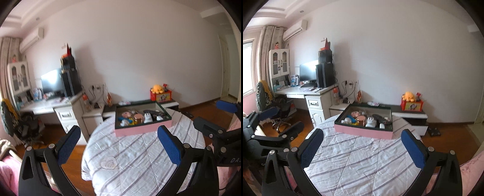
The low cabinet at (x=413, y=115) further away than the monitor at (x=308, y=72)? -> nope
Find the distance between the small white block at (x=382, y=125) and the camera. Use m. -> 0.41 meters
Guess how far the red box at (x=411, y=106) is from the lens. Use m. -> 1.22 meters
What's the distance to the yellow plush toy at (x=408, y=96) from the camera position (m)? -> 1.20 meters
